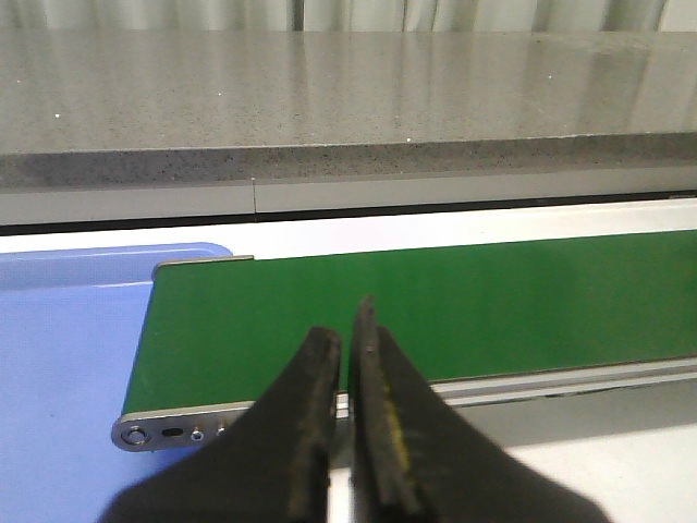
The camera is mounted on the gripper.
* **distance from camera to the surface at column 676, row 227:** 63.8 centimetres.
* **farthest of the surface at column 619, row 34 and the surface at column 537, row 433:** The surface at column 619, row 34.
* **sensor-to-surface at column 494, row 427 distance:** 38.9 centimetres.
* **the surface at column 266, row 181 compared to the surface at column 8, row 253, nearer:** The surface at column 8, row 253.
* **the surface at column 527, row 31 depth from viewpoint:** 119.3 centimetres.
